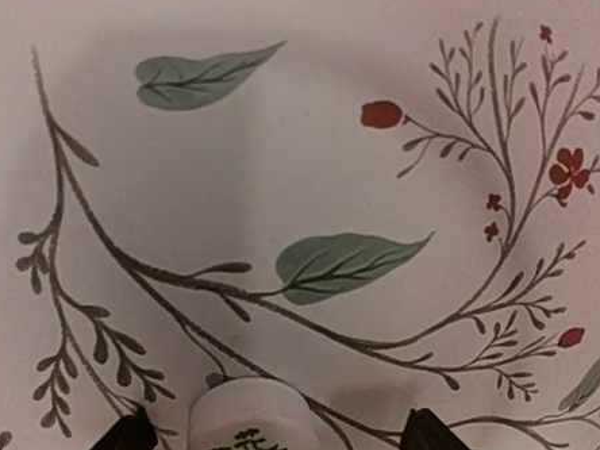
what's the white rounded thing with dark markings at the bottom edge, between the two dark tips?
Probably a white cap or lid
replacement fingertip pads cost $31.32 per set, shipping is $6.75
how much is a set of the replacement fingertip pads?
A set of replacement fingertip pads costs $31.32.
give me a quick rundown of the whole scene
A pale surface printed with brown branches, grey-green leaves and small red flowers and buds fills the view. At the bottom edge, a white rounded object with dark markings sits between two dark gripper tips. The lighting is dim with a slightly pinkish tint.
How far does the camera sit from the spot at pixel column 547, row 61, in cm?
8.6cm.
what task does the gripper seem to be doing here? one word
Grasping
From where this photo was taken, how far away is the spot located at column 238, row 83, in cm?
It's about 7.8cm away.
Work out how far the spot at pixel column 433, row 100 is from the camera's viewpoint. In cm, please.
I'd estimate 8.4cm.
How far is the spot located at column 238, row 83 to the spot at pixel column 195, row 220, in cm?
Just about 2.6cm.
